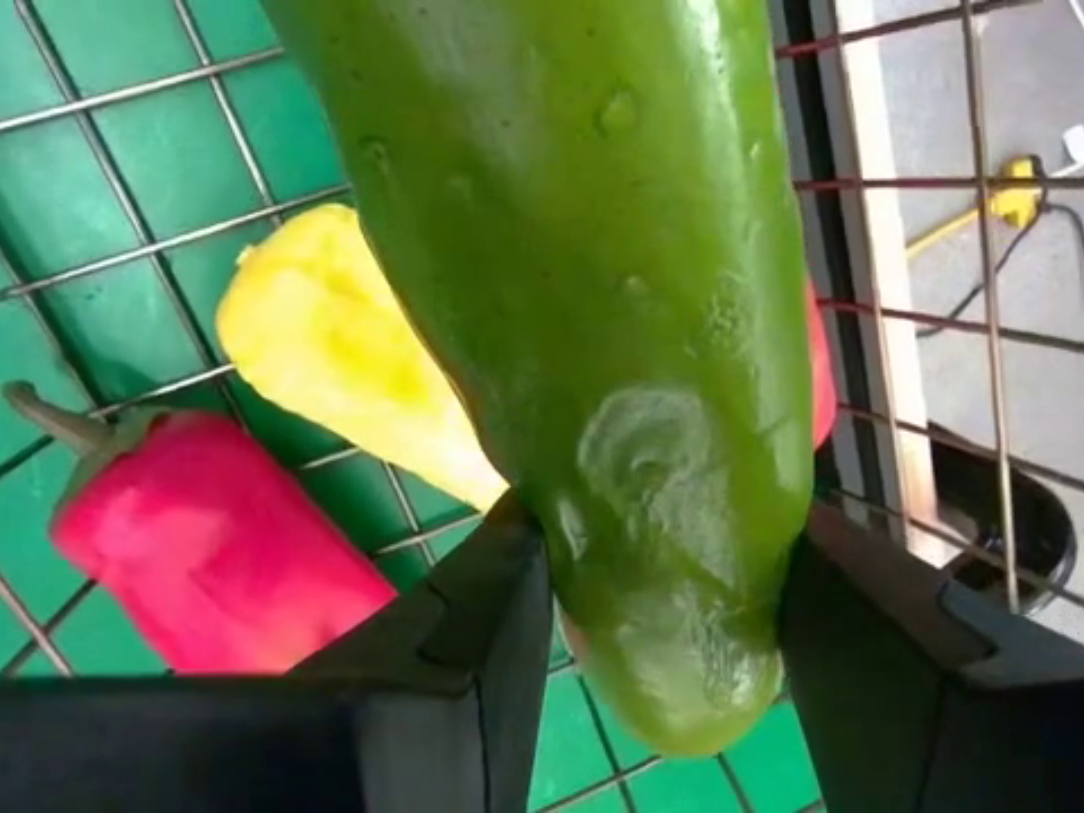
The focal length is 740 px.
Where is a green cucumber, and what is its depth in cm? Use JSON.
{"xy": [556, 125], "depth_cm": 7.3}
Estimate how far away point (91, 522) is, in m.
0.136
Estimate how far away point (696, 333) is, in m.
0.082
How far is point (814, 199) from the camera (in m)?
0.182
